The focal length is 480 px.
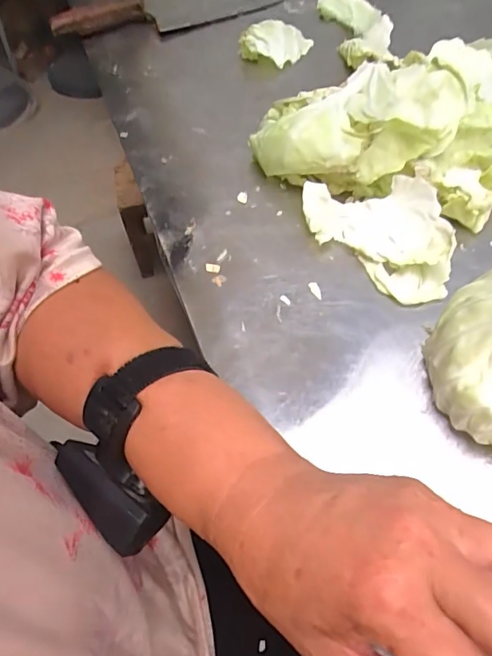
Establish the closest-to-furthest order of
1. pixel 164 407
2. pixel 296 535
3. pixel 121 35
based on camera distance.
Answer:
1. pixel 296 535
2. pixel 164 407
3. pixel 121 35

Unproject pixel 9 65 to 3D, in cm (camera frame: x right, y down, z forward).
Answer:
(-106.7, -118.6, 215.0)

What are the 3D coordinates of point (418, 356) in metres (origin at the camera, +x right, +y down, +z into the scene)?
(0.106, 0.018, 0.294)

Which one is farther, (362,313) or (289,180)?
(289,180)

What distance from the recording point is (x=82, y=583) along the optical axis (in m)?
0.244

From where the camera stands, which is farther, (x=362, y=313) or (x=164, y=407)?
(x=362, y=313)

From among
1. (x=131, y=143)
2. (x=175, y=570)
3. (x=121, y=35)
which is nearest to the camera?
(x=175, y=570)

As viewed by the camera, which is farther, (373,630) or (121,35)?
(121,35)

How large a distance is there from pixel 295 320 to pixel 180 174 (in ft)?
0.613

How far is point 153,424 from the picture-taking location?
233mm

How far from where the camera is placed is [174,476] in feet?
0.728

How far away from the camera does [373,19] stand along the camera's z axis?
1.908ft

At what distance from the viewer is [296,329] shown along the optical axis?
31.2 centimetres

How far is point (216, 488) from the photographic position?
8.37 inches

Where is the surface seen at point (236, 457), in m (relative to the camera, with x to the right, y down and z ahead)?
(-0.005, 0.059, 0.217)

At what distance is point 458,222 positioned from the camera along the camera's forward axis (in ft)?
1.178

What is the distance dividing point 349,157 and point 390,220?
0.184 ft

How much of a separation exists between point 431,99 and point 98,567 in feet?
1.322

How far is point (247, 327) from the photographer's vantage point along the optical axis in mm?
315

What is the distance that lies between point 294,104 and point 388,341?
23.6 cm

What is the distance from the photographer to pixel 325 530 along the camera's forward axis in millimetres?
181

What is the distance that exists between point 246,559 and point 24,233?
0.683ft

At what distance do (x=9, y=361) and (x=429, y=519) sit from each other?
0.238 metres
